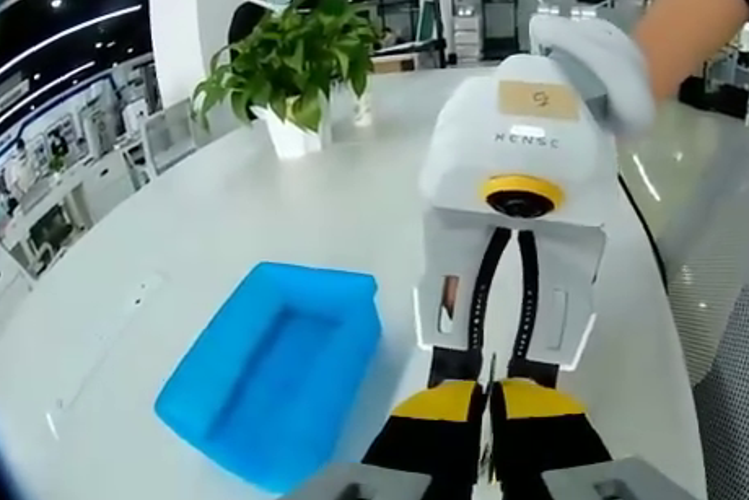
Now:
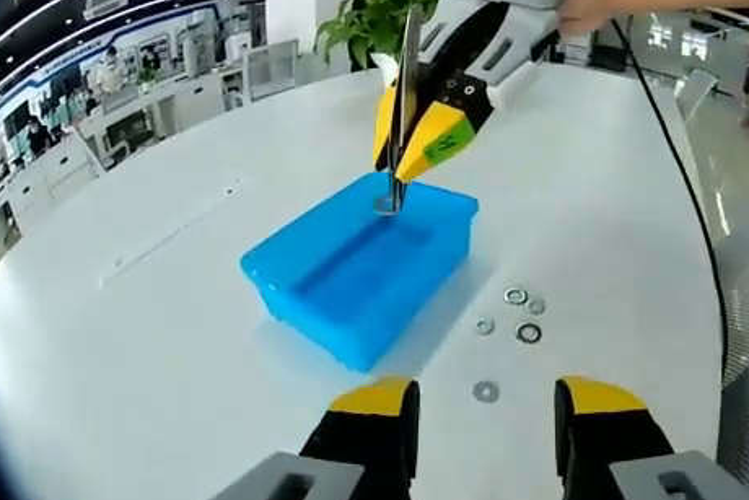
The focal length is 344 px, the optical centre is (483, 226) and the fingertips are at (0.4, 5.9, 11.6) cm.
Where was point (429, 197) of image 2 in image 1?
[323, 283]
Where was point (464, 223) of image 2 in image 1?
[367, 305]
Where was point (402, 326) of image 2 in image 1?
[331, 440]
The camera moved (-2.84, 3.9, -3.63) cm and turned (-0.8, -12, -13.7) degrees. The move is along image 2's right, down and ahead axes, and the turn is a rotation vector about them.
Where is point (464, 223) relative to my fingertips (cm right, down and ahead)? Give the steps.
Match in image 1: (367, 305)
Lens distortion: small
Without the rotation = (367, 305) rotated by (0.8, 12, 13.7) degrees = (429, 276)
Disparity in y = 276 - 223 = 53 px
Pixels from centre = 276 - 226 = 50 px
Depth = (focal length * move down - pixels from centre * move ahead) / disparity = (344 * 3.9 - 50 * (-3.63)) / 53 = (1341.6 - (-181.5)) / 53 = 1523.1 / 53 = 28.7 cm
Right of the camera = (x - centre x) * depth / focal length = (464 - 483) * 28.7 / 344 = -1.6 cm
Down from the camera = (y - centre y) * depth / focal length = (223 - 226) * 28.7 / 344 = -0.3 cm
From the fingertips = (right, down, depth) - fingertips = (-1.6, -0.3, 28.7) - (0.4, 5.9, 11.6) = (-2.0, -6.2, 17.1) cm
Between the fingers? no
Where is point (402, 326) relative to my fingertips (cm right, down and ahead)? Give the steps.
Match in image 1: (331, 440)
Lens distortion: too large to triangulate
Estimated depth: about 22.8 cm
Right of the camera: about -5.6 cm
Down from the camera: about 6.9 cm
From the fingertips = (right, down, depth) - fingertips = (-5.6, 6.9, 22.8) - (0.4, 5.9, 11.6) = (-6.0, 1.0, 11.2) cm
Between the fingers? no
